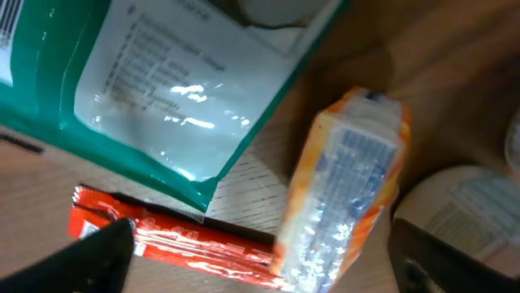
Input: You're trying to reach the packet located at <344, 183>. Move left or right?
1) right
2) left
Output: 1
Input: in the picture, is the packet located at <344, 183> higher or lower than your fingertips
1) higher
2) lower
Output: 1
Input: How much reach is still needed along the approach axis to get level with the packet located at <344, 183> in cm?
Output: 1.1cm.
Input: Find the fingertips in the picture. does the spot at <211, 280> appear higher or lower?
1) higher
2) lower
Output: 2
